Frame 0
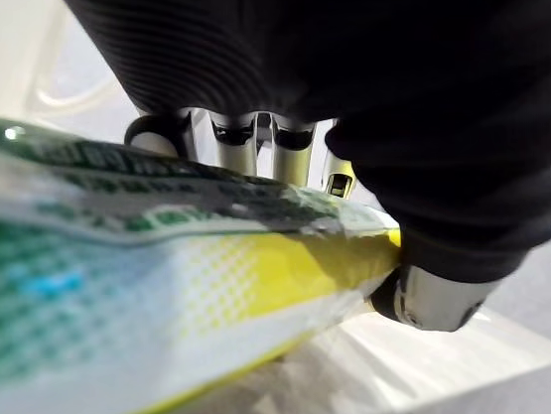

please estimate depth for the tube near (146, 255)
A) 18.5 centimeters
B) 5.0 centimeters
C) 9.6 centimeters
B
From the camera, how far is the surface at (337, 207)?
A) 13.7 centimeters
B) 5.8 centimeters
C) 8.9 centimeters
C
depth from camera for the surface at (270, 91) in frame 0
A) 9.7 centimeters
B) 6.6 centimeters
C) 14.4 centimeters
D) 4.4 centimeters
B
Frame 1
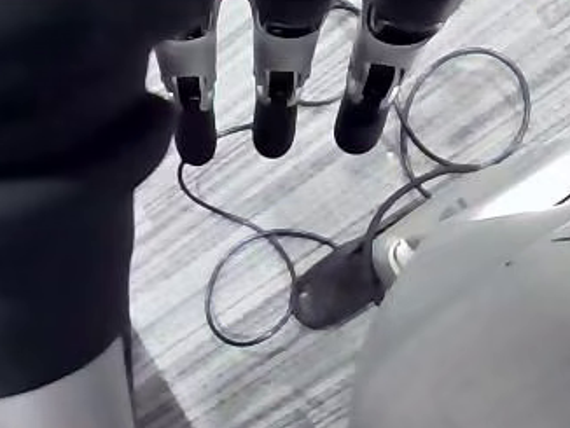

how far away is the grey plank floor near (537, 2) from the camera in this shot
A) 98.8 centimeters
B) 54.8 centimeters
B
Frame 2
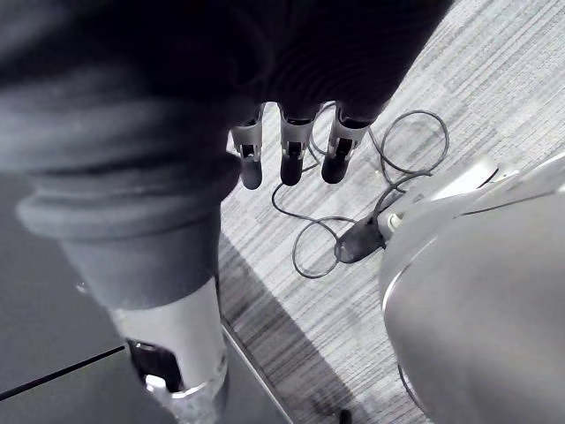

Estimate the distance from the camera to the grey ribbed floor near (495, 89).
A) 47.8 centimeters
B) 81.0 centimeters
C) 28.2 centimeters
A
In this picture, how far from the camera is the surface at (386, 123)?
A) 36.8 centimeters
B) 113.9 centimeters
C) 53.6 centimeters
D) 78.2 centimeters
C
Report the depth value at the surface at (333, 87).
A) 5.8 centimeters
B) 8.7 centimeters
B
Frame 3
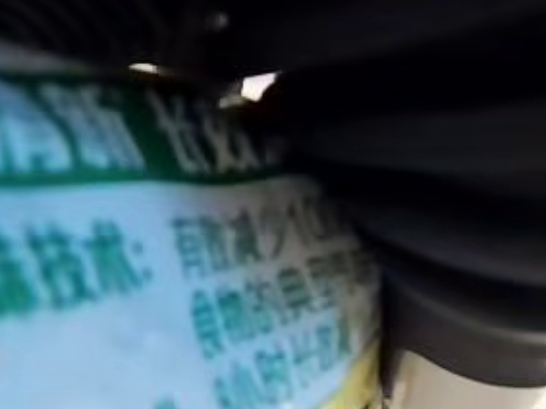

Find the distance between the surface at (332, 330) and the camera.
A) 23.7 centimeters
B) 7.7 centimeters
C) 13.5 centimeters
B
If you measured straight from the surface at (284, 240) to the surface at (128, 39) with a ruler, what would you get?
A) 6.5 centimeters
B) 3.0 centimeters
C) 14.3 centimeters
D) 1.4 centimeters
B
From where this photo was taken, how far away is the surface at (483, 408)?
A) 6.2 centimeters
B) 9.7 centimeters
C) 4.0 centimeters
B
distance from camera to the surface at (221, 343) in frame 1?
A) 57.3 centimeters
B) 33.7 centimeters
A
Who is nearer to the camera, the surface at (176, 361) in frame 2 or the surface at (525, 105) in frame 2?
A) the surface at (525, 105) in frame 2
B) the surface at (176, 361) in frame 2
B
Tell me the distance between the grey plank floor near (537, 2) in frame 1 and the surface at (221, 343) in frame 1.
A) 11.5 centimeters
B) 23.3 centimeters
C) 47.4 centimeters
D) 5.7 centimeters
C
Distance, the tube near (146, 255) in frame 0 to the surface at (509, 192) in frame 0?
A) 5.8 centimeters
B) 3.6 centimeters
A
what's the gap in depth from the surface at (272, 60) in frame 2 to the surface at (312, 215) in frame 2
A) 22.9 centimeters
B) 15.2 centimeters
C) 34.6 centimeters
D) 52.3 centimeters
D
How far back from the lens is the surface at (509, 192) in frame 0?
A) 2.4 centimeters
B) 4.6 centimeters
B
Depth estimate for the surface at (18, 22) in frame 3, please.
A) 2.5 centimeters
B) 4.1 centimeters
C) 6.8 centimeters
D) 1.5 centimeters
C
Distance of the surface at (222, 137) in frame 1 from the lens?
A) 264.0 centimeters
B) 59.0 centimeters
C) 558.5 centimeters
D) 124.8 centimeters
B
